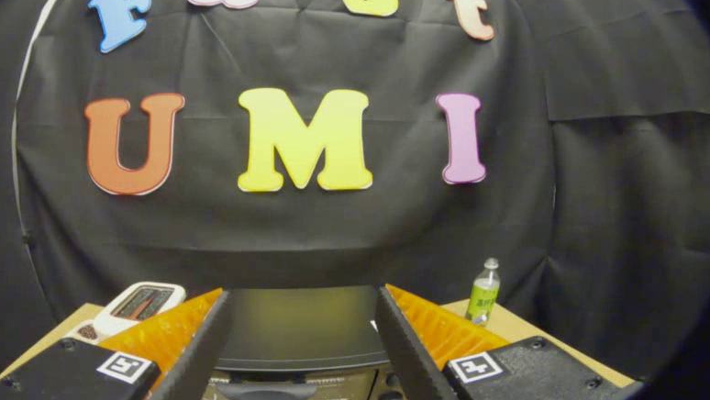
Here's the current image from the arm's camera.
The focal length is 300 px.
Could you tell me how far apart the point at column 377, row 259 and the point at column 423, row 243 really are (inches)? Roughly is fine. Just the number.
6

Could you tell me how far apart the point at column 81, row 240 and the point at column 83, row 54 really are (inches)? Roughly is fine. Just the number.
27

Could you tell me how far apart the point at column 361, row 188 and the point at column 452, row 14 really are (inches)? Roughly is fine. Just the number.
32

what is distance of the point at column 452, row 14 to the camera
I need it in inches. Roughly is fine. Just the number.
32

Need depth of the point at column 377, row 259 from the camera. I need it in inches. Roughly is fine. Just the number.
31

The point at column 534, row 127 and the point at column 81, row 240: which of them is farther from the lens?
point at column 534, row 127

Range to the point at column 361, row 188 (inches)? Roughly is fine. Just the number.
30

